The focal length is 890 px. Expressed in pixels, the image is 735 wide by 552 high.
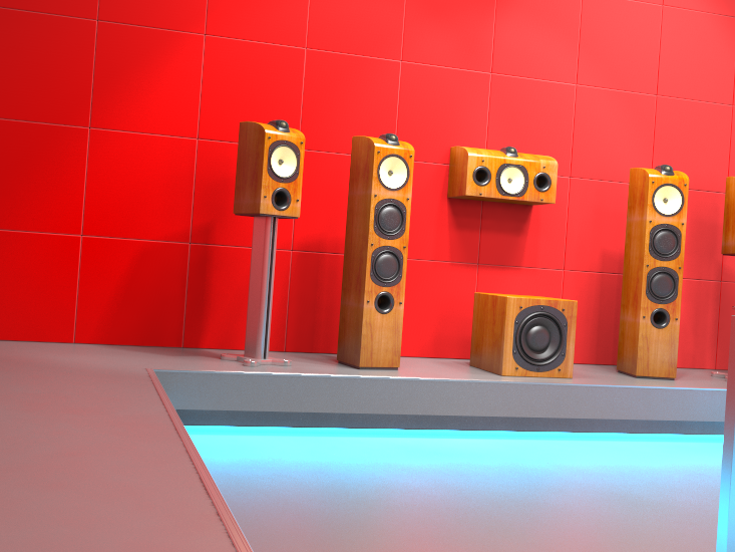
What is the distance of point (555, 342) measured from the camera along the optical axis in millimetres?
4139

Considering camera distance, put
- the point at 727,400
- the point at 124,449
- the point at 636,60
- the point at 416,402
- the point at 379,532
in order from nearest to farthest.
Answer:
the point at 727,400 < the point at 124,449 < the point at 379,532 < the point at 416,402 < the point at 636,60

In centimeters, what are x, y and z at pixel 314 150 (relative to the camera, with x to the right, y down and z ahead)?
(-26, -62, 438)

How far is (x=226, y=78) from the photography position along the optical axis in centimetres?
423

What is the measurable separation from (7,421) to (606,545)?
163cm

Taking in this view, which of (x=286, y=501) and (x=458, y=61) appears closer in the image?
(x=286, y=501)

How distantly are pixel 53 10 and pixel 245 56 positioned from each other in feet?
2.96

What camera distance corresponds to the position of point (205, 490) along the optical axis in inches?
69.3

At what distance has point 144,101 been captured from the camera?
13.5 feet

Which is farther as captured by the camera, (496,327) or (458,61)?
(458,61)

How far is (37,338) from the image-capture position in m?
4.01

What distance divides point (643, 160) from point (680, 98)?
1.38ft

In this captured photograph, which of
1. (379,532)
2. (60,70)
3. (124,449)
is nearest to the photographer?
(124,449)

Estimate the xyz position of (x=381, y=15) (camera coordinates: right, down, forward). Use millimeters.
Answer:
(70, -1313, 4458)

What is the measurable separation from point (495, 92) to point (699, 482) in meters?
2.23

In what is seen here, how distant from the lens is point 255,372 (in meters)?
3.53

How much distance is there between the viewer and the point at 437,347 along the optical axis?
4.62m

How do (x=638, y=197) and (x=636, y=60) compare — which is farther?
(x=636, y=60)

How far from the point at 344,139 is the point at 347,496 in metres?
2.15

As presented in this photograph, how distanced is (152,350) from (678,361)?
9.55 feet

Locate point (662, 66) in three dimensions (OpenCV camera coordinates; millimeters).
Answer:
(1629, -1158, 4972)

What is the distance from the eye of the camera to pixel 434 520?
101 inches

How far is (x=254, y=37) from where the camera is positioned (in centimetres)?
426
